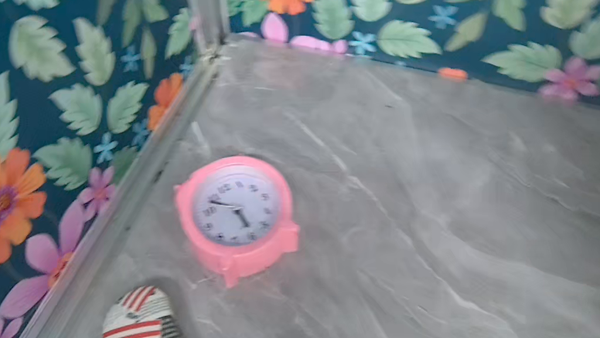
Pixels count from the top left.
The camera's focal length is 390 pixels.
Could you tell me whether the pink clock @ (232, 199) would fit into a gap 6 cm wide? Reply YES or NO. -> NO
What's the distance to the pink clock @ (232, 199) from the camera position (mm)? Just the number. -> 382
